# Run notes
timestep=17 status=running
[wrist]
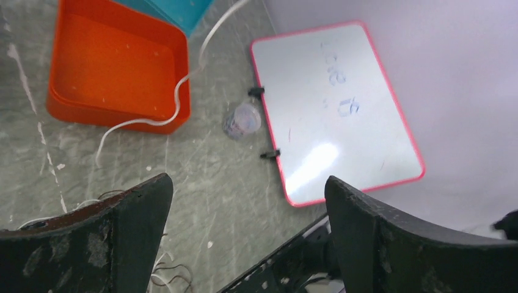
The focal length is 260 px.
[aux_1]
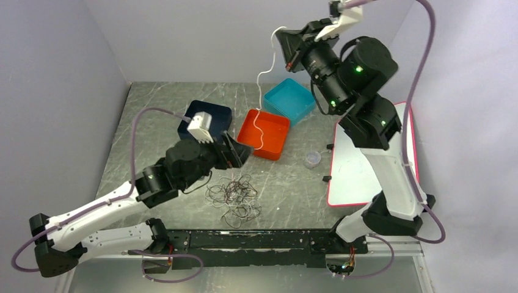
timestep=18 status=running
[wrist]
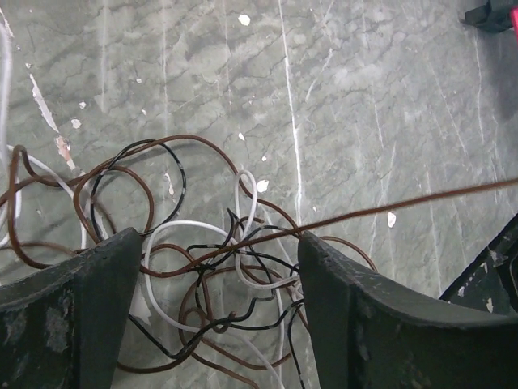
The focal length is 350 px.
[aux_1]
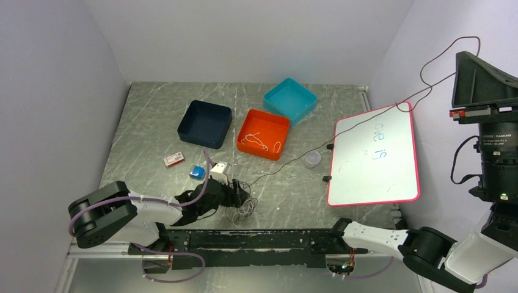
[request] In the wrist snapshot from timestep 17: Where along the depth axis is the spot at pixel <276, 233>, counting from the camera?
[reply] 54.0 centimetres
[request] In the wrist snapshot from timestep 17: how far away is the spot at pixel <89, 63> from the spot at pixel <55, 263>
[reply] 42.7 centimetres
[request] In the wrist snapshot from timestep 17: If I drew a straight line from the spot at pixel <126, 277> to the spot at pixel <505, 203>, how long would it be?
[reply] 72.8 centimetres
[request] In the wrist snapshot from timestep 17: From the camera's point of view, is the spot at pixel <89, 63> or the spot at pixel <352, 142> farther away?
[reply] the spot at pixel <352, 142>
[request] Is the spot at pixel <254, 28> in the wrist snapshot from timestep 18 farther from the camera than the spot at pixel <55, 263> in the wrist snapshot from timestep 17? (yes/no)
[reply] yes
